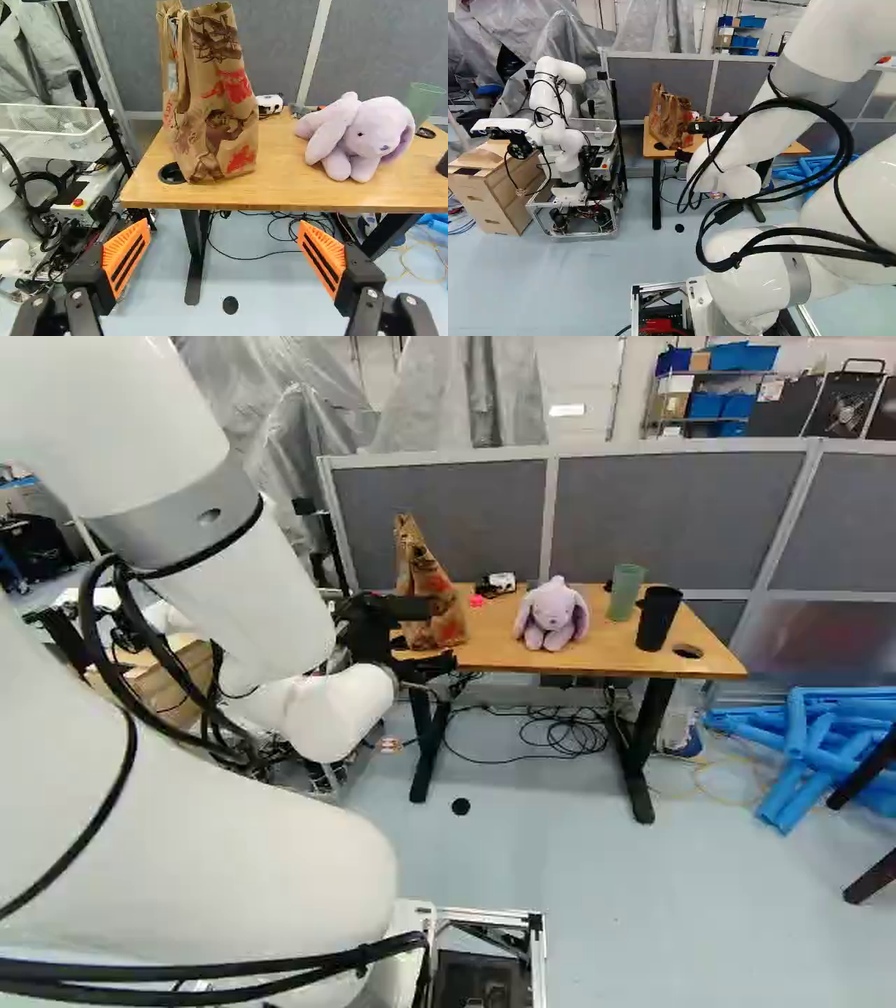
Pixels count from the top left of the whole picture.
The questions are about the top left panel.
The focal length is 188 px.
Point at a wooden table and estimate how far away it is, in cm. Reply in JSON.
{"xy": [282, 169], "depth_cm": 49.7}
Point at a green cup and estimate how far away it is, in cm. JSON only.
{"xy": [422, 103], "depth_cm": 51.7}
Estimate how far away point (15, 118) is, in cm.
75.6
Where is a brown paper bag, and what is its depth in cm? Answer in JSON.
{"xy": [221, 107], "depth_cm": 32.6}
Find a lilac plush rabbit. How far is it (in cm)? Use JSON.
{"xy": [370, 133], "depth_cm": 38.1}
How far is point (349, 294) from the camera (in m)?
0.110
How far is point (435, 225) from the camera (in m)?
1.046
